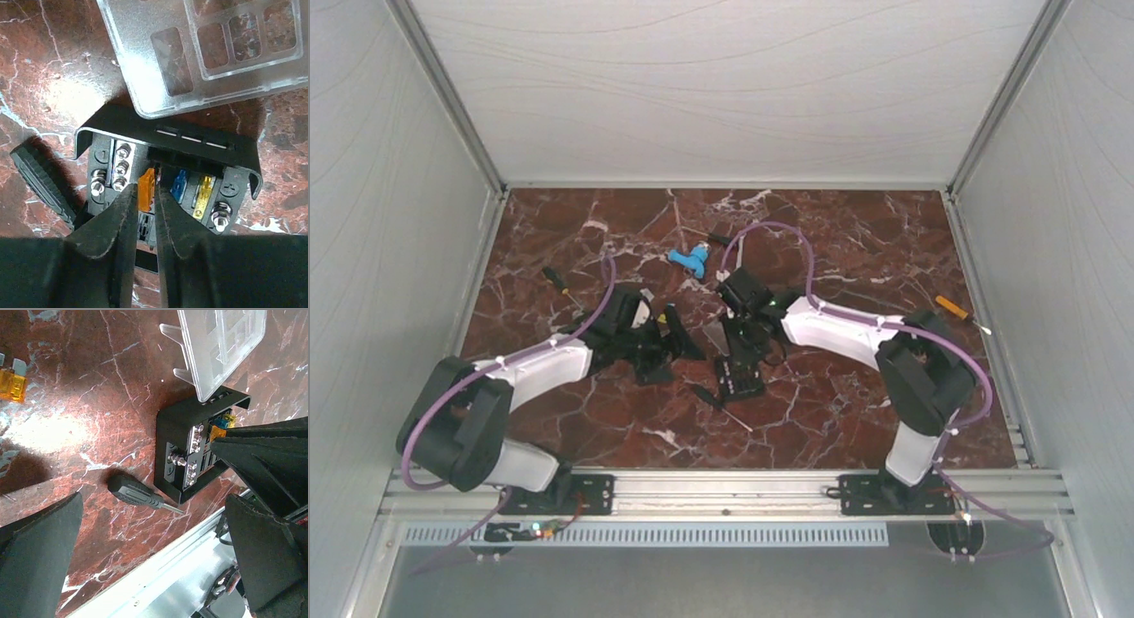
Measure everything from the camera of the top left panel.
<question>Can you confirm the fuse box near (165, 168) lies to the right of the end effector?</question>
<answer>Yes.</answer>
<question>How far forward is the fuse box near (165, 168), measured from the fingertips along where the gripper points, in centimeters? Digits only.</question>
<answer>0.7</answer>
